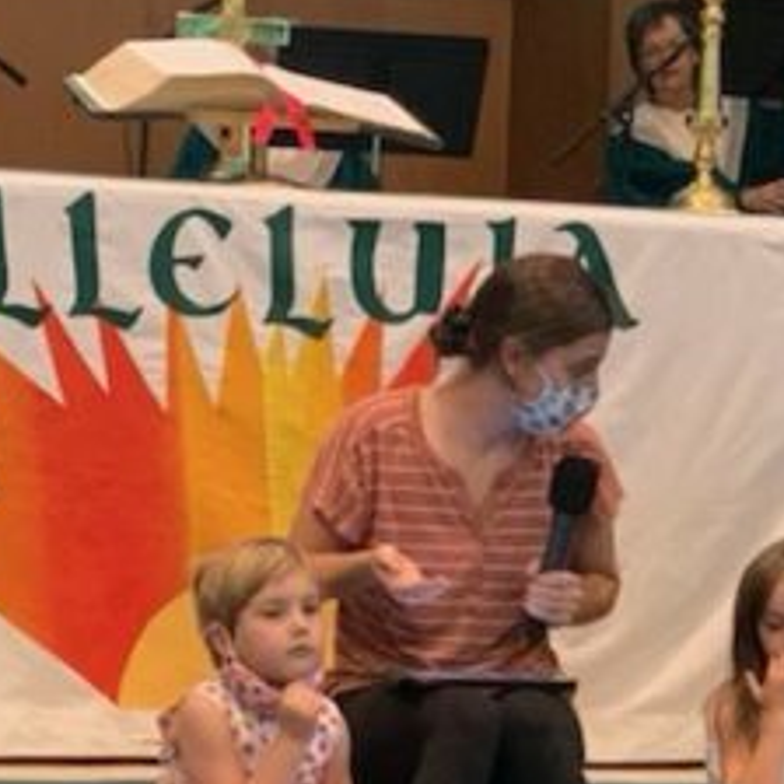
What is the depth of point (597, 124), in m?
6.422
